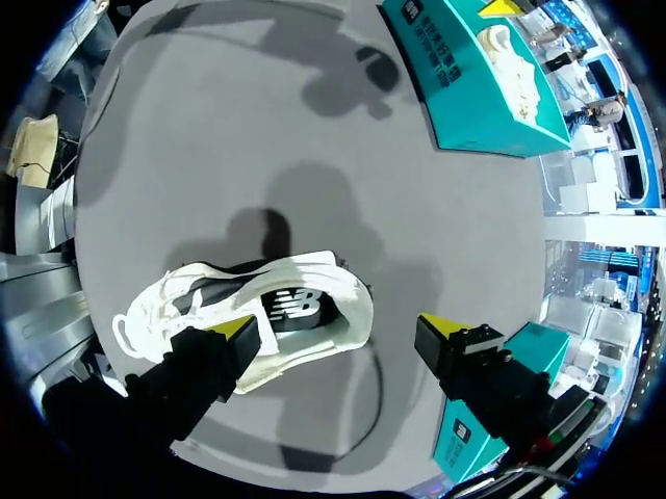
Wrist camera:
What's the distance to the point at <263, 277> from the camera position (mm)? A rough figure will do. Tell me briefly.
164 mm or so.
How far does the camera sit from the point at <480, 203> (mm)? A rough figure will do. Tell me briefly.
The point at <480, 203> sits about 307 mm away.
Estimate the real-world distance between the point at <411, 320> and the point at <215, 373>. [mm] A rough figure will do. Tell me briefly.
Close to 275 mm.
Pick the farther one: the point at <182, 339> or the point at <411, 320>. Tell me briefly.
the point at <411, 320>
